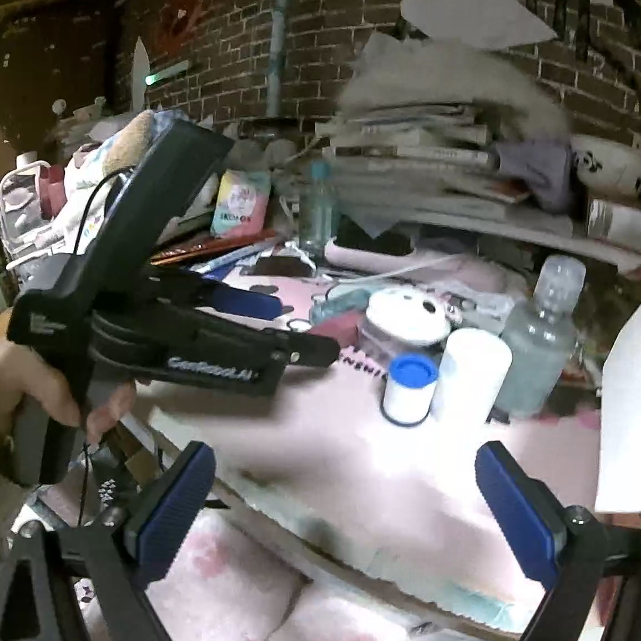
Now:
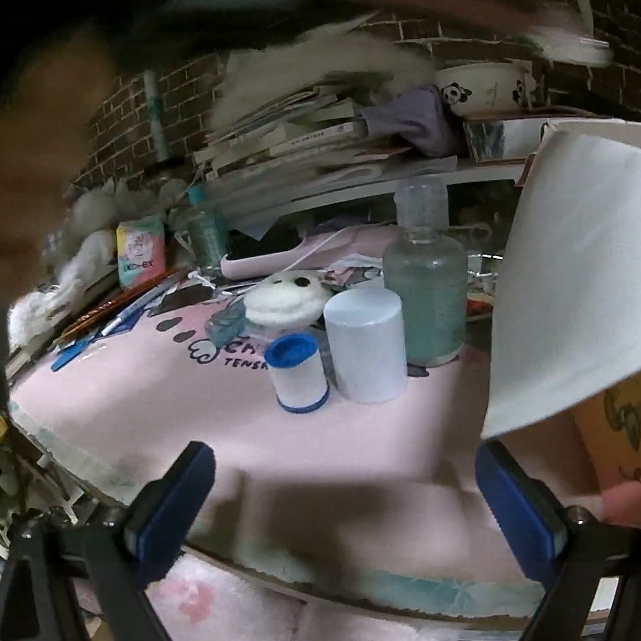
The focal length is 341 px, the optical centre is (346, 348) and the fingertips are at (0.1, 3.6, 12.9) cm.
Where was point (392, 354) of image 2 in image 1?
[487, 397]
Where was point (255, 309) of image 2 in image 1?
[384, 320]
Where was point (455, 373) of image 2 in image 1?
[530, 428]
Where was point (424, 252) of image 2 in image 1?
[546, 325]
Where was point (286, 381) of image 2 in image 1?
[400, 397]
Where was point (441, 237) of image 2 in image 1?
[564, 317]
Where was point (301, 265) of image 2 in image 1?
[406, 274]
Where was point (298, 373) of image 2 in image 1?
[414, 394]
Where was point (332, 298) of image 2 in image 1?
[453, 333]
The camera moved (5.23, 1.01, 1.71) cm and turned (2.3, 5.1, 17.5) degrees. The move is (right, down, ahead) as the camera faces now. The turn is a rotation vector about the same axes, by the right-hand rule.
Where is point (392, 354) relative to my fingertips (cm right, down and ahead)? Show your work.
Same point in image 1: (487, 397)
Lens distortion: too large to triangulate
Depth by eye ≈ 17.2 cm
Right of the camera = (x - centre x) * depth / focal length = (392 - 346) * 17.2 / 341 = 2.3 cm
Down from the camera = (y - centre y) * depth / focal length = (354 - 348) * 17.2 / 341 = 0.3 cm
From the fingertips = (right, down, depth) - fingertips = (2.3, 0.3, 17.2) - (0.1, 3.6, 12.9) = (2.2, -3.3, 4.3) cm
Between the fingers? no
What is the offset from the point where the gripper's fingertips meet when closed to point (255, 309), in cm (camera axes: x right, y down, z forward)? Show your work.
Same point in image 1: (384, 320)
Lens distortion: small
With the camera's turn undone = (384, 320) rotated by (-2.3, -5.1, -17.5) degrees = (346, 328)
Disparity in x = 346 - 255 = 91 px
Pixels from centre = 346 - 346 = 0 px
Depth = (focal length * move right - pixels from centre * move ahead) / disparity = (341 * 5.23 - 0 * 1.71) / 91 = (1783.43 - 0) / 91 = 1783.43 / 91 = 19.6 cm
Right of the camera ≈ -5.4 cm
Down from the camera ≈ -2.3 cm
From the fingertips = (right, down, depth) - fingertips = (-5.4, -2.3, 19.6) - (0.1, 3.6, 12.9) = (-5.5, -5.9, 6.7) cm
Between the fingers? no
